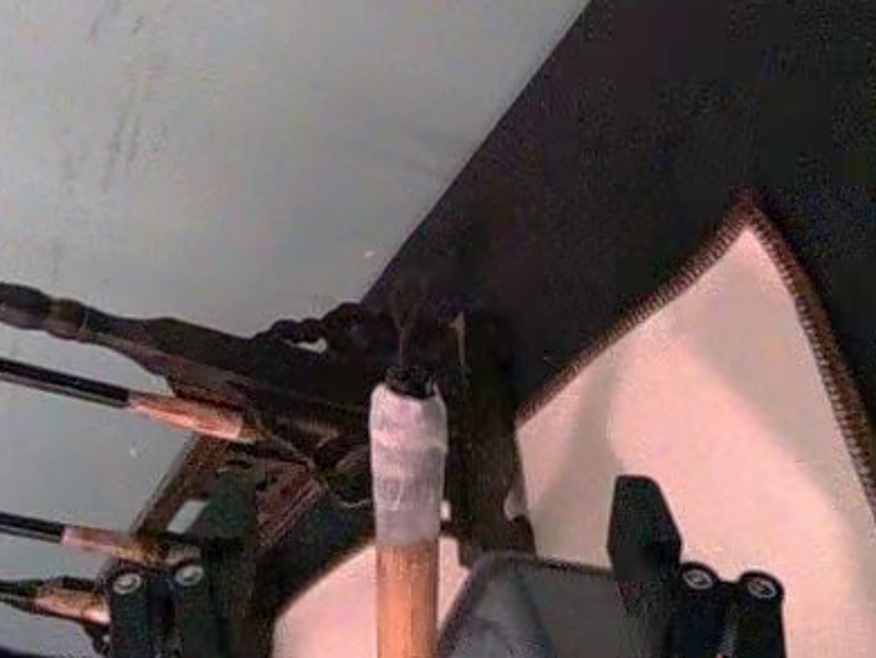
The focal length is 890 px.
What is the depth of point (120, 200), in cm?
46.8
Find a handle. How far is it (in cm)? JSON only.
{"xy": [403, 573], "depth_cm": 17.4}
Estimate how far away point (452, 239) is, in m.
0.434
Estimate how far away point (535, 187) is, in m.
0.371
